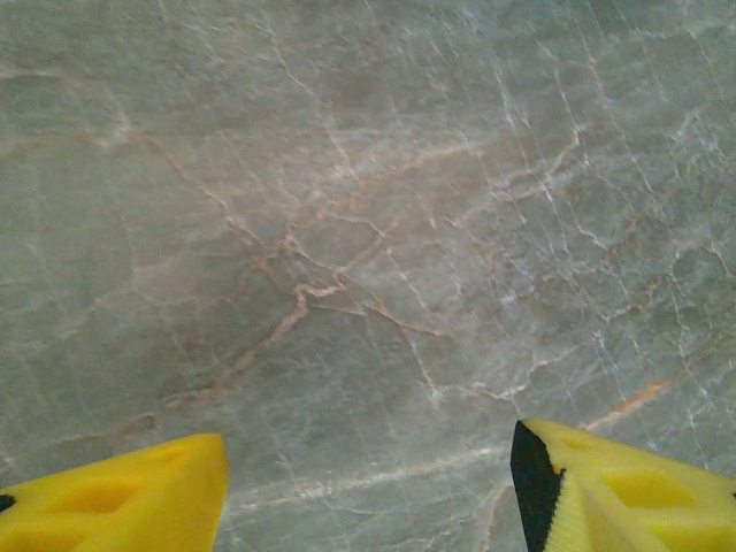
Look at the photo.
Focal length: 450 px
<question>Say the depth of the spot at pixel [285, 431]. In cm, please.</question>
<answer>13.5 centimeters</answer>
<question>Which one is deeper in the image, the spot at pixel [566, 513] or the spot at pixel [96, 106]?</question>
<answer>the spot at pixel [96, 106]</answer>
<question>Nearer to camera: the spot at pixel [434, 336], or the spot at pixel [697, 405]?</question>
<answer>the spot at pixel [434, 336]</answer>
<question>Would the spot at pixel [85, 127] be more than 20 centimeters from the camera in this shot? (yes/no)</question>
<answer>no</answer>
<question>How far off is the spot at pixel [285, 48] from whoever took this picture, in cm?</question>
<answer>13.0 centimeters</answer>
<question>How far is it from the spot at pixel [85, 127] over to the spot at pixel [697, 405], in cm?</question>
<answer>22.3 centimeters</answer>
